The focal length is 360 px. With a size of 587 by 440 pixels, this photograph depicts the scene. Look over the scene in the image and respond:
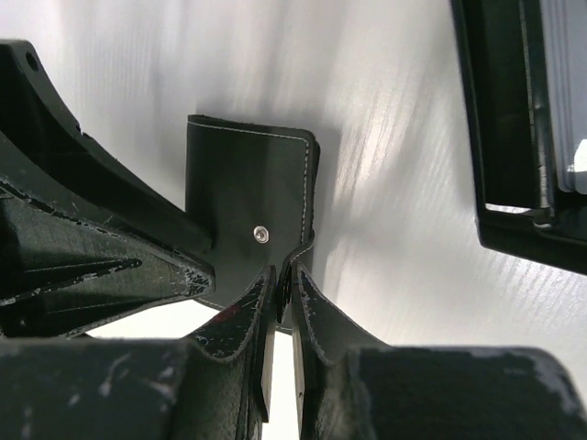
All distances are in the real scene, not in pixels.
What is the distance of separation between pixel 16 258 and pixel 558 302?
0.701ft

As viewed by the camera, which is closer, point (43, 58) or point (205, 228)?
point (205, 228)

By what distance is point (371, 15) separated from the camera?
0.147 metres

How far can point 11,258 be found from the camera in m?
0.129

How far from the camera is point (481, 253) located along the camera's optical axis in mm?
155

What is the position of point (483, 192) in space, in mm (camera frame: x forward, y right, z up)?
(120, 64, 10)

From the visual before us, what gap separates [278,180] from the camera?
164 mm

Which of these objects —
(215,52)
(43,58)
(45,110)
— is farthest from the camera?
(43,58)

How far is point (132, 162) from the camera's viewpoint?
0.221 m

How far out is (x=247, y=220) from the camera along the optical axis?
178 millimetres

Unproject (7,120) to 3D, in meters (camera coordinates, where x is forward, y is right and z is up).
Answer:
(0.145, -0.117, 0.042)

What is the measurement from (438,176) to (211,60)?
124 millimetres

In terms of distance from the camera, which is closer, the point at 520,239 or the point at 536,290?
the point at 520,239

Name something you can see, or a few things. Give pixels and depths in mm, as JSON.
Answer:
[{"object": "larger open black box", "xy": [495, 110], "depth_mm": 110}, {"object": "silver snap stud", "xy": [261, 235], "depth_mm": 176}]

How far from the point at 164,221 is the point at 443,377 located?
16.7cm

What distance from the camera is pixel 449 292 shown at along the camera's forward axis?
0.543 ft

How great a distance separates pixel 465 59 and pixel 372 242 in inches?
3.48

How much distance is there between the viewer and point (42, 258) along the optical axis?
0.132 m
